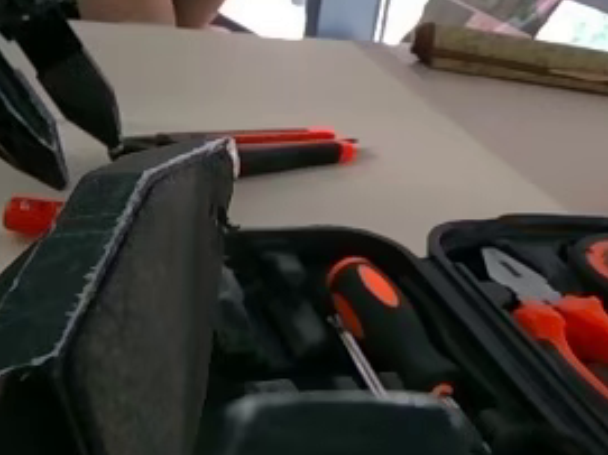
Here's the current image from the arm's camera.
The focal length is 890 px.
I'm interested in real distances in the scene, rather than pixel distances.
For the log: distance between point (443,433) and point (245,368)?
Answer:
I'd say 26.6 centimeters.
What distance separates point (333,384) from the camera?
Answer:
30.5 centimeters or so.
How far is point (281,166) from point (25,214)?
Answer:
They're about 16.1 centimeters apart.
Would you say point (189,209) sits under 20 centimeters away from the camera? Reply YES or NO.
Answer:
YES.
Give me the range from the camera to point (25,214).
Answer:
Point (25,214) sits about 38.1 centimeters away.
Let me know the depth of point (443,433).
Answer:
4.8 centimeters from the camera.
what is the distance from camera to point (281,166) minus the distance to point (245,368)
Answer:
19.4 centimeters more distance.
Estimate the distance that separates point (70,288) and point (333,384).
Answer:
Around 24.4 centimeters.
